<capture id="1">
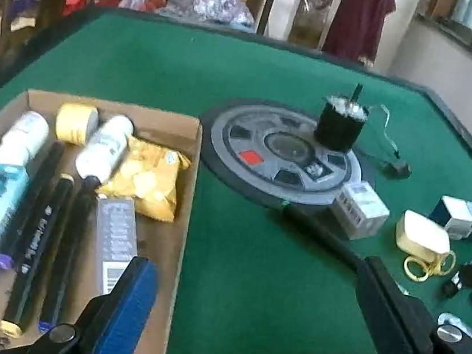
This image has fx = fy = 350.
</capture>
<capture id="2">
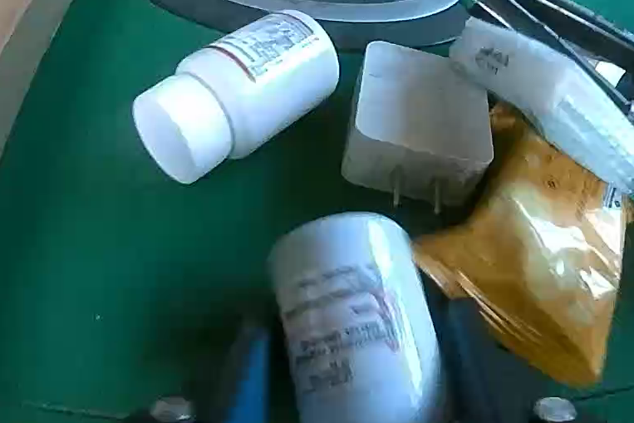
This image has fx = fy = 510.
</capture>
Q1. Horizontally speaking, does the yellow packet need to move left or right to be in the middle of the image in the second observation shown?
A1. left

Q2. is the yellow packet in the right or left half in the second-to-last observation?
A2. left

